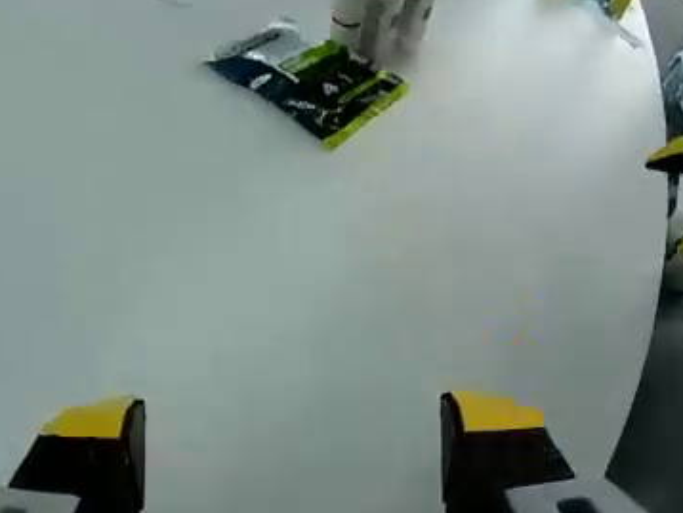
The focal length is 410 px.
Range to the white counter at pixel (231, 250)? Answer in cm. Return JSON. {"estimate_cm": 23.4}
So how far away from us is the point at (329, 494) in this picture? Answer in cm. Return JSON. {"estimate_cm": 18.2}
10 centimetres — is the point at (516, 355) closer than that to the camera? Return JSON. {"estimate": false}
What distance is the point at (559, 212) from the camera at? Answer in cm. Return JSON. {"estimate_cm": 30.4}
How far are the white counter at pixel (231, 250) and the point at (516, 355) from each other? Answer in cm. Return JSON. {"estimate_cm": 19.0}
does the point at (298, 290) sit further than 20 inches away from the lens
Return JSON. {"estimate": false}
